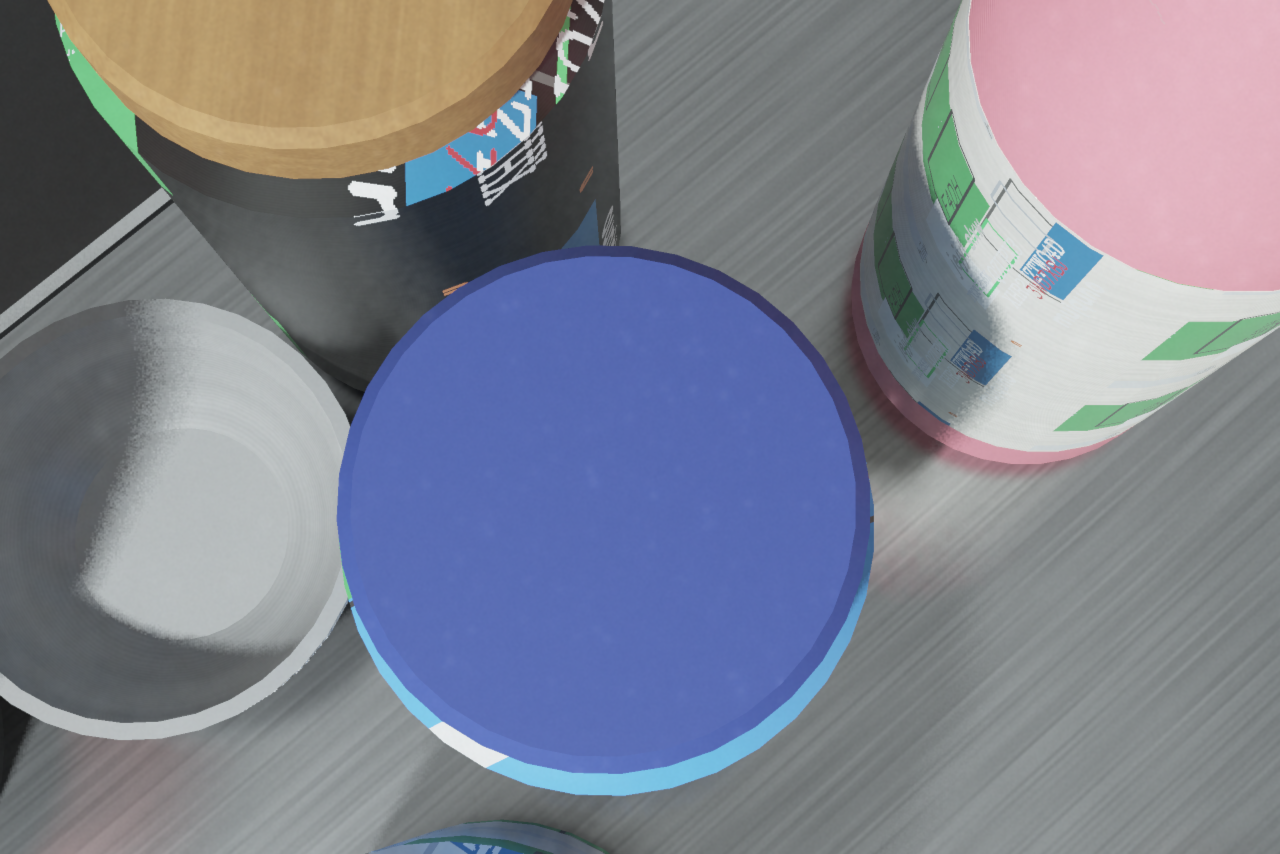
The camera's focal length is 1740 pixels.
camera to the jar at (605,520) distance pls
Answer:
0.209 m or so.
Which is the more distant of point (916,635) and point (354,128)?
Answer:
Probably point (916,635).
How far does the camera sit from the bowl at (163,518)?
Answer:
Somewhere near 0.346 m.
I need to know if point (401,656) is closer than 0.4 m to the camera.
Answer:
Yes.
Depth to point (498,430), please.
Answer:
Close to 0.211 m.
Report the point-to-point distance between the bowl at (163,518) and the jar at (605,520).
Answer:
About 0.165 m.
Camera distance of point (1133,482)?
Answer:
0.351 m from the camera.
